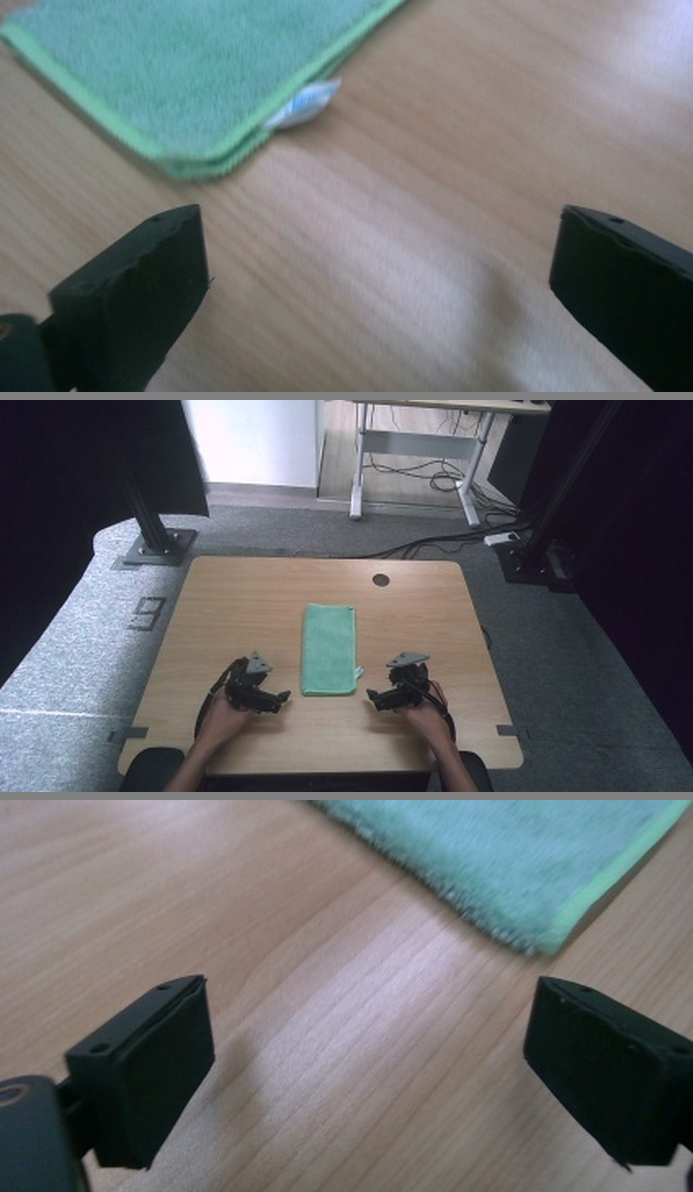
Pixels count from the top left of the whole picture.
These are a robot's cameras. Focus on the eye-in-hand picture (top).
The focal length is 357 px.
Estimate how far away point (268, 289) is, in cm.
11.3
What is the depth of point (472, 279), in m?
0.115
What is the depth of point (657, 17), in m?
0.163
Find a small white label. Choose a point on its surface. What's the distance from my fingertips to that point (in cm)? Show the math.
Where the fingertips would meet: pixel (373, 216), depth ≈ 11.2 cm
Small white label: pixel (306, 102), depth ≈ 13.4 cm
Ahead = object depth − fingertip depth = 13.4 − 11.2 = 2.2 cm
Right of the fingertips ≈ -2.4 cm
Down from the fingertips ≈ -4.2 cm
Straight-line distance = √(ahead² + right² + down²) = √(2.2² + (-2.4)² + (-4.2)²) = 5.3 cm
